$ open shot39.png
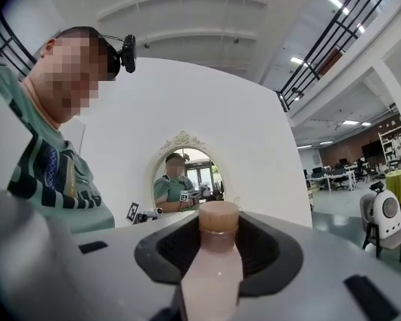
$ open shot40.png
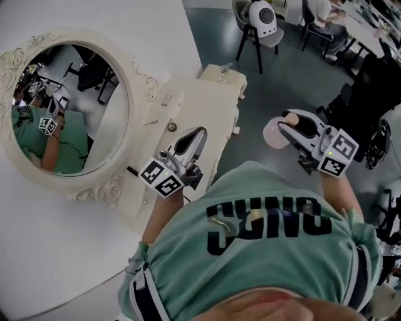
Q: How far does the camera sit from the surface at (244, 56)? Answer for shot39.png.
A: About 342 cm
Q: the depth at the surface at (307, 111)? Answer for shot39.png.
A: About 189 cm
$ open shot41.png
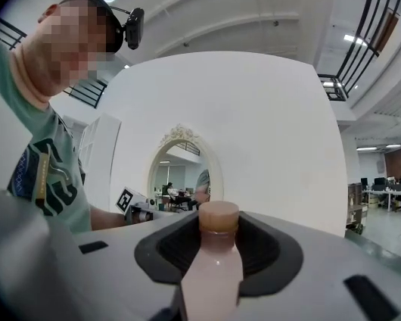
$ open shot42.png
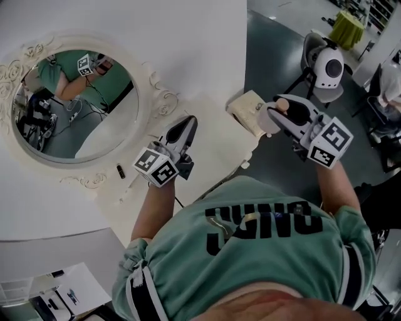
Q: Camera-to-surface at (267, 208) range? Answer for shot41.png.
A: About 45 cm
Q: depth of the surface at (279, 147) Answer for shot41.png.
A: About 46 cm
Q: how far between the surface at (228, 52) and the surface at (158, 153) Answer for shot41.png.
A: About 100 cm
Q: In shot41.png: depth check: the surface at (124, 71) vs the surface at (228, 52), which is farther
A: The surface at (124, 71)
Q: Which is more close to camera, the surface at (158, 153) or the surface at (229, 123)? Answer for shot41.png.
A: The surface at (229, 123)
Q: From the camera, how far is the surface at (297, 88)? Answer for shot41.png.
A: About 45 cm
